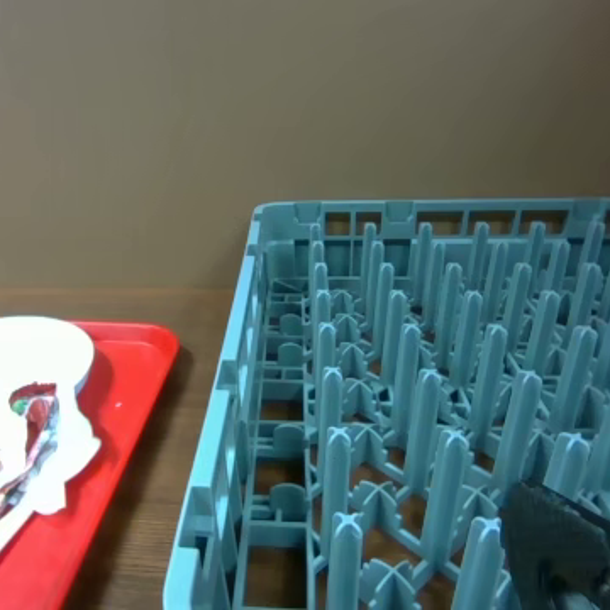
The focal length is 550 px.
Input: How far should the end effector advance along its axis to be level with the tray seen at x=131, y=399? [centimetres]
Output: 29.7 centimetres
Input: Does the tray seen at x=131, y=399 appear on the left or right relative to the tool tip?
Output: left
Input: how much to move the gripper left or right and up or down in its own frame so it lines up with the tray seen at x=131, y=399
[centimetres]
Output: 9.1 centimetres left, then 18.2 centimetres down
